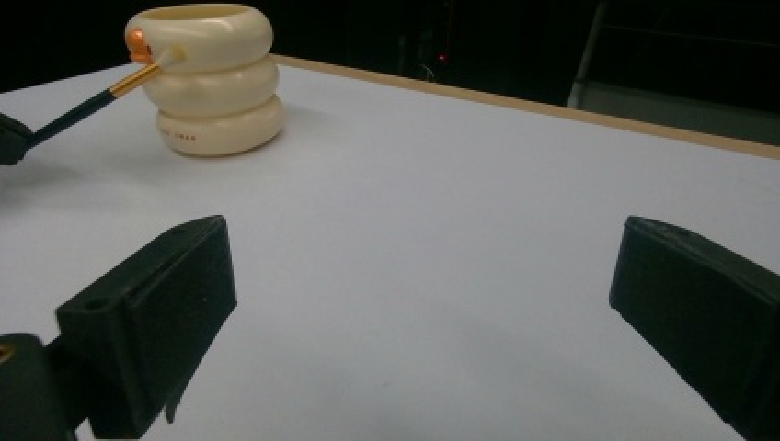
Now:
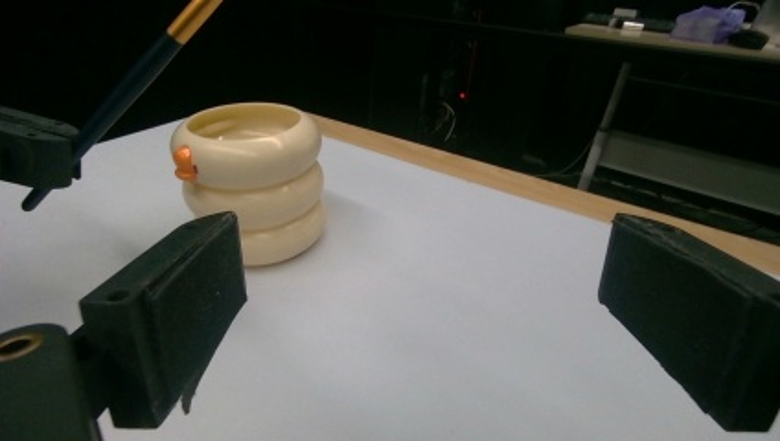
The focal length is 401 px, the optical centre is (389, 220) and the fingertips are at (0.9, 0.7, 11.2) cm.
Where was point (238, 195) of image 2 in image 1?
[192, 78]
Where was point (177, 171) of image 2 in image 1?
[132, 54]
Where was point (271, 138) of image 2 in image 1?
[220, 20]
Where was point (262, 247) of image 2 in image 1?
[219, 136]
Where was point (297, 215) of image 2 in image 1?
[253, 105]
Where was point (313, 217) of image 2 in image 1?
[271, 112]
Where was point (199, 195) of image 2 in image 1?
[156, 82]
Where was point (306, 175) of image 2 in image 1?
[259, 64]
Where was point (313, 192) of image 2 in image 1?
[268, 85]
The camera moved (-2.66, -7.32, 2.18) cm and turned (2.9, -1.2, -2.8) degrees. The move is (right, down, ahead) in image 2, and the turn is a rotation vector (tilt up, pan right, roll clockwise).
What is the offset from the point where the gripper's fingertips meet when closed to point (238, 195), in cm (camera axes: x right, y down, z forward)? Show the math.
Match in image 1: (192, 78)
Lens distortion: small
Without the rotation = (192, 78) rotated by (-2.9, 1.2, 2.8) degrees = (212, 93)
Disparity in y = 93 - 195 = -102 px
Pixels from centre = 93 - 220 = -127 px
Depth = (focal length * move down - pixels from centre * move ahead) / disparity = (401 * (-7.32) - (-127) * 2.18) / (-102) = (-2935.32 - (-276.86)) / (-102) = -2658.46 / (-102) = 26.1 cm
Right of the camera = (x - centre x) * depth / focal length = (238 - 389) * 26.1 / 401 = -9.8 cm
Down from the camera = (y - centre y) * depth / focal length = (195 - 220) * 26.1 / 401 = -1.6 cm
Offset = (right, down, depth) - fingertips = (-9.8, -1.6, 26.1) - (0.9, 0.7, 11.2) = (-10.7, -2.3, 14.9) cm
Is that point where the fingertips would close? no
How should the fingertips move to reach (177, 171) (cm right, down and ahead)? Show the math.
Match in image 1: (132, 54)
Lens distortion: small
Without the rotation = (132, 54) rotated by (-2.9, 1.2, 2.8) degrees = (156, 68)
Disparity in y = 68 - 171 = -103 px
Pixels from centre = 68 - 220 = -152 px
Depth = (focal length * move down - pixels from centre * move ahead) / disparity = (401 * (-7.32) - (-152) * 2.18) / (-103) = (-2935.32 - (-331.36)) / (-103) = -2603.96 / (-103) = 25.3 cm
Right of the camera = (x - centre x) * depth / focal length = (177 - 389) * 25.3 / 401 = -13.4 cm
Down from the camera = (y - centre y) * depth / focal length = (171 - 220) * 25.3 / 401 = -3.1 cm
Offset = (right, down, depth) - fingertips = (-13.4, -3.1, 25.3) - (0.9, 0.7, 11.2) = (-14.3, -3.8, 14.1) cm
Is that point where the fingertips would close? no
